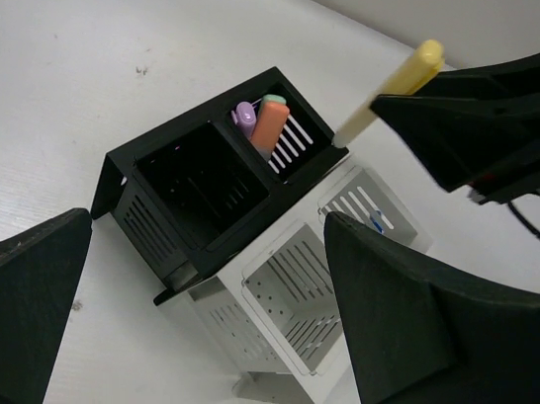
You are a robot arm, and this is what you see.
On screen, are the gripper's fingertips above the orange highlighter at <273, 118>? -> No.
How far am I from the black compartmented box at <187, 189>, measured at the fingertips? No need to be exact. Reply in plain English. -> It's 23 cm.
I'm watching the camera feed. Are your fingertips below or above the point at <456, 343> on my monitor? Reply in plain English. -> In the image, the fingertips are above the point at <456, 343>.
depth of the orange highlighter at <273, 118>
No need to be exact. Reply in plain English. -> It's roughly 33 cm from the lens.
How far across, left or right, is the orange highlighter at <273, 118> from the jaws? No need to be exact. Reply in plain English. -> 5 cm right, approximately.
